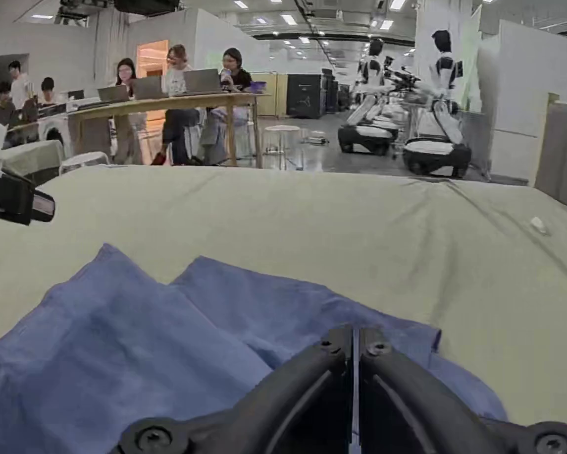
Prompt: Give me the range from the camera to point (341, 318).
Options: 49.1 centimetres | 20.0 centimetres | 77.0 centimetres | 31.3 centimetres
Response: 31.3 centimetres

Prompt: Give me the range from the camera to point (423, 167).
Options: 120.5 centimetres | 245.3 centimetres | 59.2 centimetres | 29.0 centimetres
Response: 245.3 centimetres

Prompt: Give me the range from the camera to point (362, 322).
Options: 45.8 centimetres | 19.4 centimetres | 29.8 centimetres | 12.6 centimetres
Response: 29.8 centimetres

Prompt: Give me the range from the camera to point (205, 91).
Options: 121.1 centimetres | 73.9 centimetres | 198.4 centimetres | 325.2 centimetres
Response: 198.4 centimetres

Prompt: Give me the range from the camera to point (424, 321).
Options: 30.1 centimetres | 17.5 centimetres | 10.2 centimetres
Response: 30.1 centimetres

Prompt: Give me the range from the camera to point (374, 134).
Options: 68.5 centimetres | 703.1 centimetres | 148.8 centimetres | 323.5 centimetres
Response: 323.5 centimetres

